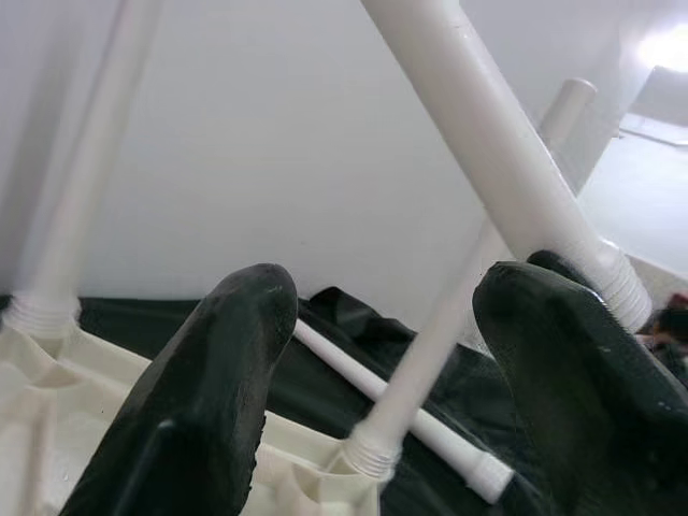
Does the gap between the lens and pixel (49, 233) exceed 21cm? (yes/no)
Yes
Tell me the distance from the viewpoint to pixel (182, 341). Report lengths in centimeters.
I'd estimate 6.7cm.
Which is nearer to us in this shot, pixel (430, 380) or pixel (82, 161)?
Pixel (82, 161) is closest.
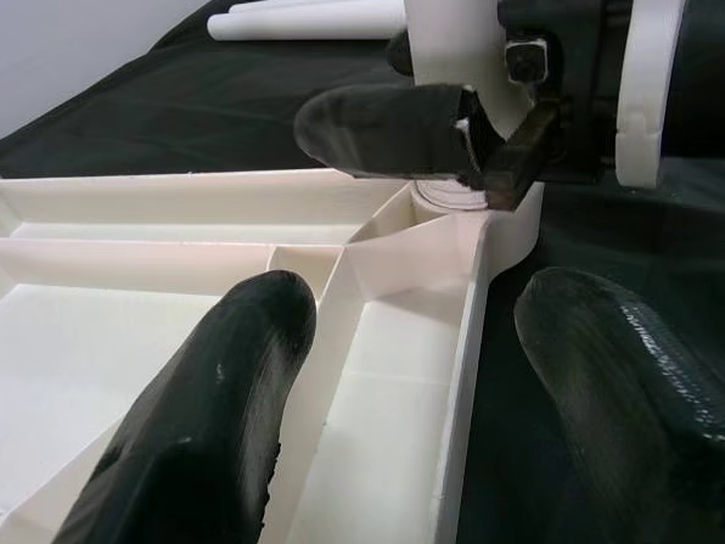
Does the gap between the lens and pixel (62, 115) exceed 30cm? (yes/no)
Yes
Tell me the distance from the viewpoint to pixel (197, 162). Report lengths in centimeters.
I'd estimate 36.1cm.
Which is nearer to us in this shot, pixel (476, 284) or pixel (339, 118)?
Pixel (339, 118) is closest.
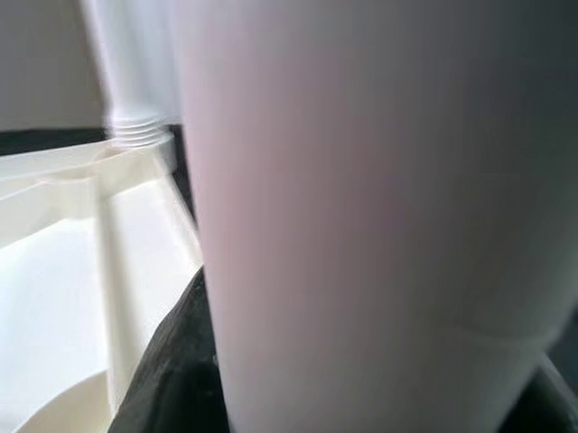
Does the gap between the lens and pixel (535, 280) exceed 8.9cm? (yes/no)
No
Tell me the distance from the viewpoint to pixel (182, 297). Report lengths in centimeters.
I'd estimate 7.3cm.
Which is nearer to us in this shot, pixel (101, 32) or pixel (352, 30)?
Pixel (352, 30) is closest.
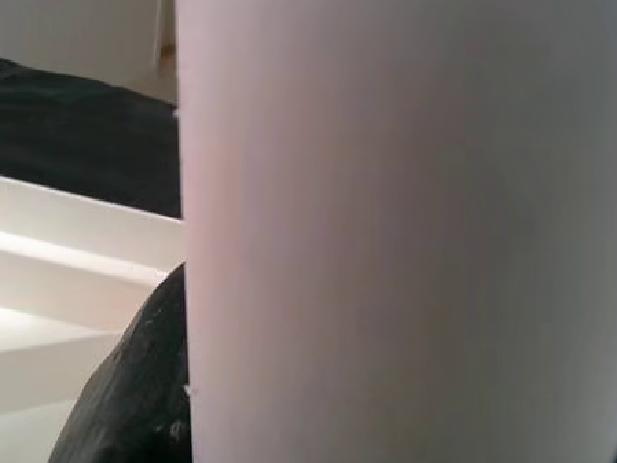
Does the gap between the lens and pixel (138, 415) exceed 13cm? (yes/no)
No
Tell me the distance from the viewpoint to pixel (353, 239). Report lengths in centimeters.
I'd estimate 5.1cm.
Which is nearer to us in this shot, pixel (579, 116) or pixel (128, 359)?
Pixel (579, 116) is closest.
